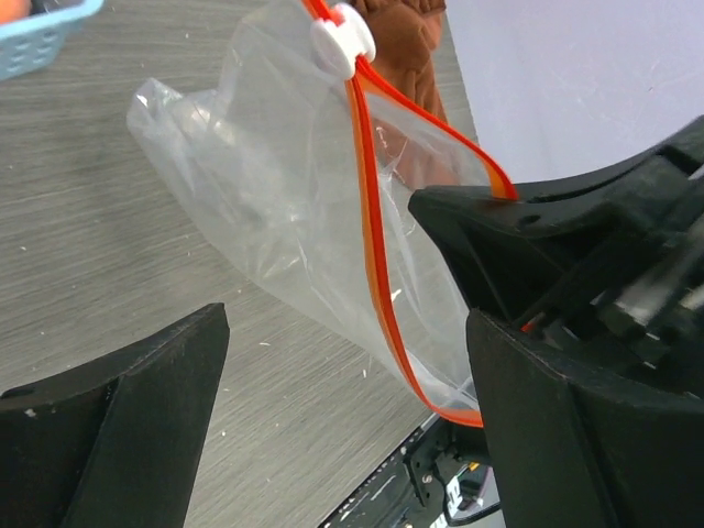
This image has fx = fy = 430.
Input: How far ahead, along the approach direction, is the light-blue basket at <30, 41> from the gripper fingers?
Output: That'd be 151 millimetres.
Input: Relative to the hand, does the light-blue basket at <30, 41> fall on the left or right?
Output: Should be left.
